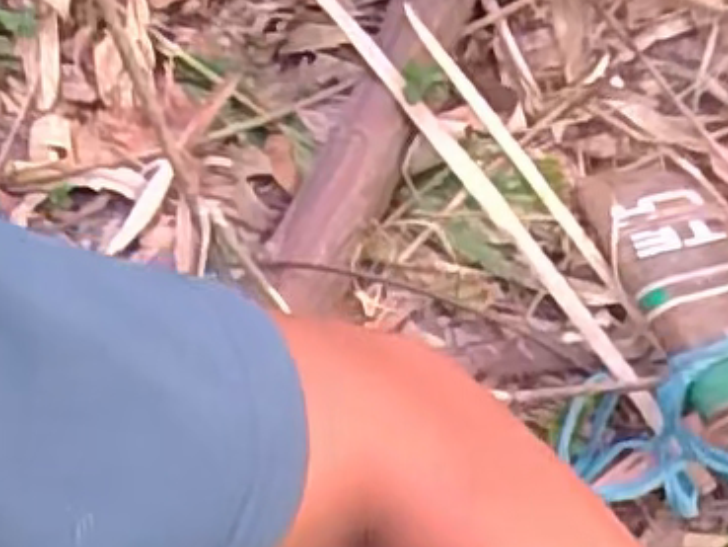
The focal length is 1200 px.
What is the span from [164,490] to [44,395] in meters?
0.040

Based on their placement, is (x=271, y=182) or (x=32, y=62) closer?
(x=271, y=182)

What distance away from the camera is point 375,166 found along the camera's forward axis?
808 millimetres

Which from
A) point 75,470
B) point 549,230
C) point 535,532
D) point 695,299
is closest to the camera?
point 75,470

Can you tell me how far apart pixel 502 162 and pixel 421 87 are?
0.082 metres

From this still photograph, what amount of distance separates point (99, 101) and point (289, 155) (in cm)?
17.3

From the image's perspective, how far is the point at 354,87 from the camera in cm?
92.1

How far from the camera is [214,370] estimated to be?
294mm

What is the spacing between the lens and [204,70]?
0.963 m

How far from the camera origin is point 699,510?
2.319 ft

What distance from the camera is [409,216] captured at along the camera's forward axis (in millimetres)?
824

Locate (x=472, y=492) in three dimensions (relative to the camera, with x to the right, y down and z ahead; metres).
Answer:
(0.030, 0.060, 0.330)

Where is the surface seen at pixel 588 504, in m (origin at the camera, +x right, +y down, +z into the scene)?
(0.067, 0.069, 0.356)

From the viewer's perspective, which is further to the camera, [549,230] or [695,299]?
[549,230]

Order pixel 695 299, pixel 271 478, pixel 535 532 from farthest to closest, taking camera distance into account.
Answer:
pixel 695 299
pixel 535 532
pixel 271 478

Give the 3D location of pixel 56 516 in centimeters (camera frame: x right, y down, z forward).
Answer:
(-6.7, 5.3, 26.6)

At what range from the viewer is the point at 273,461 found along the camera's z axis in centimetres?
30.2

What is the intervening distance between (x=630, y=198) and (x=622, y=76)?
0.156 meters

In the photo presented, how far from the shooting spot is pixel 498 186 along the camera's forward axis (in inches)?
33.75

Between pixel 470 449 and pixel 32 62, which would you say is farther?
pixel 32 62

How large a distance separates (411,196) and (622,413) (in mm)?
210

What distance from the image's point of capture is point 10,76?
0.970 metres

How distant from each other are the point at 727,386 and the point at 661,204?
0.170m
